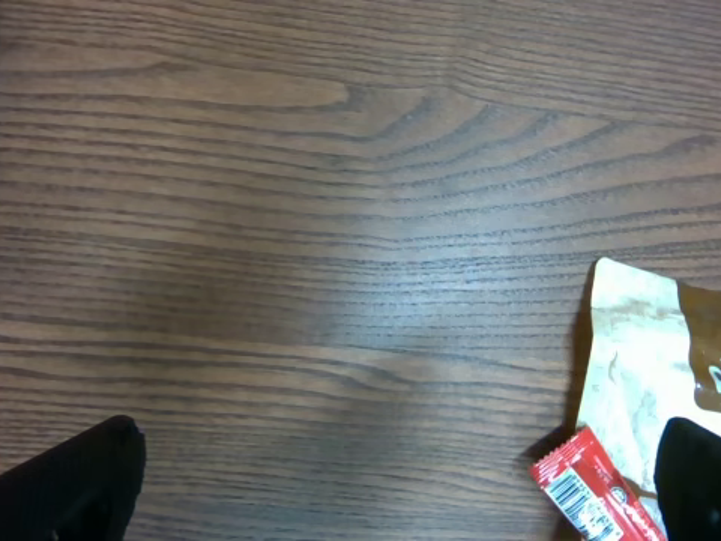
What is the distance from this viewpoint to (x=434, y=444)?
0.221 m

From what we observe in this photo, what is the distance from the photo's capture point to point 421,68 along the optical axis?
23.2 centimetres

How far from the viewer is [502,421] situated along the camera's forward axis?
0.223 m

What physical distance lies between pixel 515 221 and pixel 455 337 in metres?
0.062

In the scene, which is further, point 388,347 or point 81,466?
point 388,347

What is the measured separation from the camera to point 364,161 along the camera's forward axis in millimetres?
228

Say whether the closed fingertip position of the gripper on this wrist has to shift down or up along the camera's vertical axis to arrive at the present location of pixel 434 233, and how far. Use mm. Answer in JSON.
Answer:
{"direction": "up", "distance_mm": 51}

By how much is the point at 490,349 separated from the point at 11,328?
21.1cm

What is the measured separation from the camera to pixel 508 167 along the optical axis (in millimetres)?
231

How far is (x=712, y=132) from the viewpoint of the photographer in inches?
9.29

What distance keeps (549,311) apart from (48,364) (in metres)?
0.225

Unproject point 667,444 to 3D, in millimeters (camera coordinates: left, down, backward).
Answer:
(-54, 31, -82)

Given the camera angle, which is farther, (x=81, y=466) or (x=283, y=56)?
(x=283, y=56)

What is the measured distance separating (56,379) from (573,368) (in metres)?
0.232

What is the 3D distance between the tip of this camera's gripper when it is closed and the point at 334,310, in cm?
13.0

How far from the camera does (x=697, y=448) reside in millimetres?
75

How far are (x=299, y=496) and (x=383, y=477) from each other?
3.8cm

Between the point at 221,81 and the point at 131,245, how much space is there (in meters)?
0.084

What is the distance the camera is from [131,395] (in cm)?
21.8

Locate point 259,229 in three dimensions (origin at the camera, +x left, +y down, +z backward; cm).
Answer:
(4.5, -1.9, -22.4)

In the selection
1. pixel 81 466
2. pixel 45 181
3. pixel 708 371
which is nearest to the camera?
pixel 81 466

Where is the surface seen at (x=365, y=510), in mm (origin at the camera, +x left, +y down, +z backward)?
(-3, 108, -218)

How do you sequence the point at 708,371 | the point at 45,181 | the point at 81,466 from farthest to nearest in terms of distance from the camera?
the point at 45,181 → the point at 708,371 → the point at 81,466

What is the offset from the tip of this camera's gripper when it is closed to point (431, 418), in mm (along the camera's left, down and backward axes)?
(-27, 34, -127)

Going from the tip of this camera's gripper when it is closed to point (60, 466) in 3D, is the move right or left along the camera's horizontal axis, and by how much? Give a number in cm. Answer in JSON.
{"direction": "left", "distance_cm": 5.0}

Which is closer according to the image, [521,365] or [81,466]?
[81,466]

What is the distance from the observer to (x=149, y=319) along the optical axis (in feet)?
0.722
